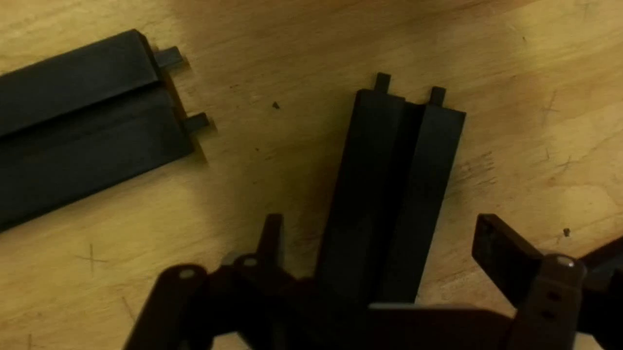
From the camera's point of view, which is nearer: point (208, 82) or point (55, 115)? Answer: Point (55, 115).
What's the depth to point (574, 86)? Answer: 9 inches.
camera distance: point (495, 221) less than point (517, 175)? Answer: Yes.
